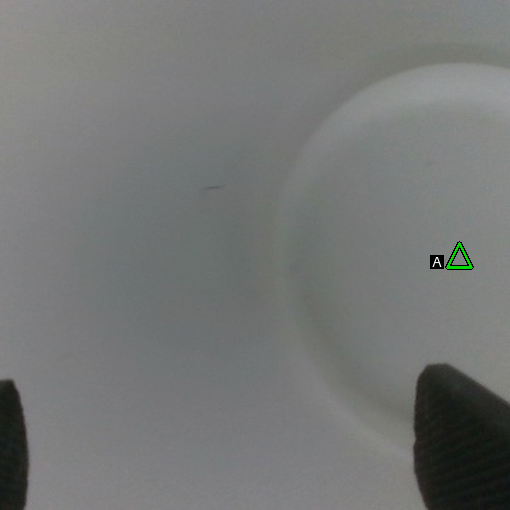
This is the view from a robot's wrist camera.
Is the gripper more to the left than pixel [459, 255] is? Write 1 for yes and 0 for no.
1
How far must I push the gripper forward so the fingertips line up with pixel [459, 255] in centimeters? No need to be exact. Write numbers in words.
Nineteen centimetres.
